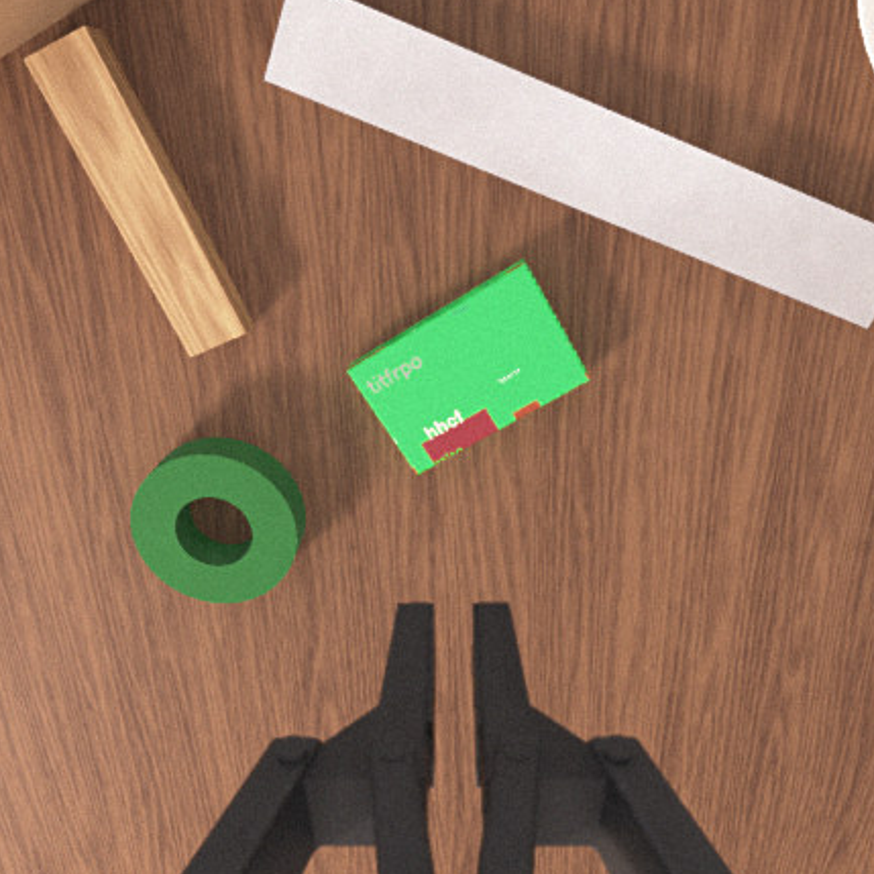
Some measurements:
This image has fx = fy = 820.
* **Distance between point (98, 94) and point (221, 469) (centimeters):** 14cm
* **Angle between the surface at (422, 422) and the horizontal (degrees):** 0°
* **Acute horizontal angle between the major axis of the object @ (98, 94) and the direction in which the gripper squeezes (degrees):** 68°
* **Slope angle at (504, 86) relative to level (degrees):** 0°
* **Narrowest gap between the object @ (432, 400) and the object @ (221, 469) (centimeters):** 5cm
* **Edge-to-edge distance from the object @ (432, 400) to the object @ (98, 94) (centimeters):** 4cm
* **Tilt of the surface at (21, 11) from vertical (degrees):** 0°
